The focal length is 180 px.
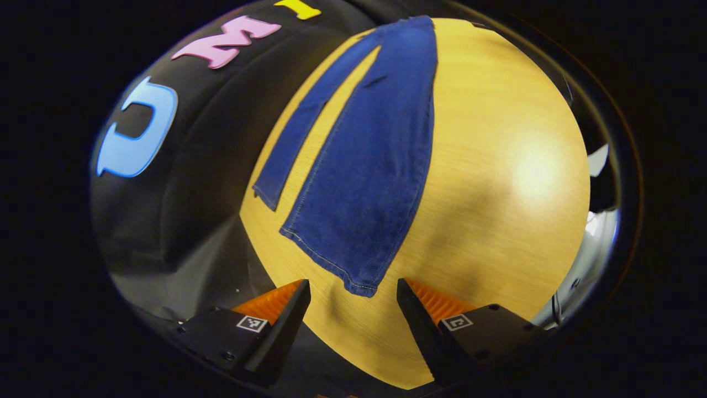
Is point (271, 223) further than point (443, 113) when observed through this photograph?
Yes

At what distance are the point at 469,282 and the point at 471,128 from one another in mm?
164

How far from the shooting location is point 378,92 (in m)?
0.224

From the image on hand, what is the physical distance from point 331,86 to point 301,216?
34.1 cm

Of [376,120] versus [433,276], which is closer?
[433,276]

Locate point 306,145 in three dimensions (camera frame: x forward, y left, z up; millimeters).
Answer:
(318, 89, 123)

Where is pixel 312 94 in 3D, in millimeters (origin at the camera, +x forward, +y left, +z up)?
(386, 107, 328)

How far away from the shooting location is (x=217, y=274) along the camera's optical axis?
1.429 ft

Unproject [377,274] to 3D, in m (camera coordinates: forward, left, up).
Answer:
(0.167, -0.026, -0.085)

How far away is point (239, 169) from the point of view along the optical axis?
503 mm

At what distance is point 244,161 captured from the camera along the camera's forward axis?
1.670 ft

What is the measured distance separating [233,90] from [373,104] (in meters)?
0.460

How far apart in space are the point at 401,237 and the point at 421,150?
102 millimetres

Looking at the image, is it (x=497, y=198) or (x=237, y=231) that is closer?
(x=497, y=198)

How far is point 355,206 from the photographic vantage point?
205mm

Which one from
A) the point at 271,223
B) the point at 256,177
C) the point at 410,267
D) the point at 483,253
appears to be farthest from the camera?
the point at 256,177

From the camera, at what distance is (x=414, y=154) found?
17.1cm

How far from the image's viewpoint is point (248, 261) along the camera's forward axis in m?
0.545

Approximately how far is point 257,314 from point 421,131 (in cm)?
23.0

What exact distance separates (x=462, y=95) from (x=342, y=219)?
9.05 inches

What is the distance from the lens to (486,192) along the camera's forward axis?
119 mm

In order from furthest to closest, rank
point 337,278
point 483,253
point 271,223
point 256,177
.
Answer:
point 256,177, point 271,223, point 337,278, point 483,253

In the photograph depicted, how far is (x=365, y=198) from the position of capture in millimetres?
199
